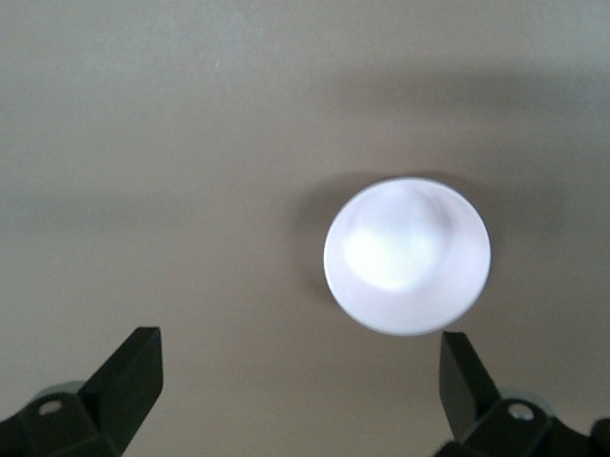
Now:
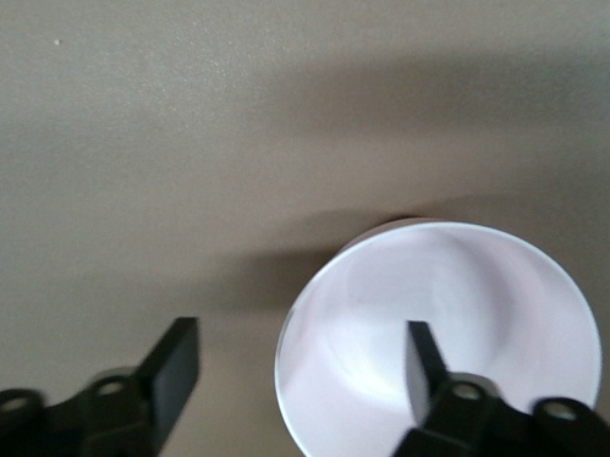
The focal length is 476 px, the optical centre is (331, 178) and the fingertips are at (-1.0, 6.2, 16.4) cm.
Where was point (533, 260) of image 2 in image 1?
[465, 210]
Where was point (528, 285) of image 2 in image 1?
[460, 226]
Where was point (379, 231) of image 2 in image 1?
[380, 184]
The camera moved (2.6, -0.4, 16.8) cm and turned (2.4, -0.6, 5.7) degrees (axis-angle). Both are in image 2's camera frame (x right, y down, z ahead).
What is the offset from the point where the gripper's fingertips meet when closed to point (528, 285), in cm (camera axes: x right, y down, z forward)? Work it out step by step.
Match in image 1: (460, 226)
Lens distortion: small
Corrected for the turn = (460, 226) rotated by (-2.4, 0.6, -5.7) degrees = (471, 233)
Disparity in x = 471 - 528 = -57 px
Pixels from centre = 471 - 331 = 140 px
Depth = (focal length * move right - pixels from centre * move ahead) / disparity = (476 * 2.6 - 140 * 16.8) / (-57) = (1237.6 - 2352) / (-57) = -1114.4 / (-57) = 19.6 cm
Right of the camera = (x - centre x) * depth / focal length = (528 - 331) * 19.6 / 476 = 8.1 cm
Down from the camera = (y - centre y) * depth / focal length = (285 - 178) * 19.6 / 476 = 4.4 cm
Offset = (right, down, depth) - fingertips = (8.1, 4.4, 19.6) - (-1.0, 6.2, 16.4) = (9.1, -1.8, 3.2) cm
Between the fingers? no
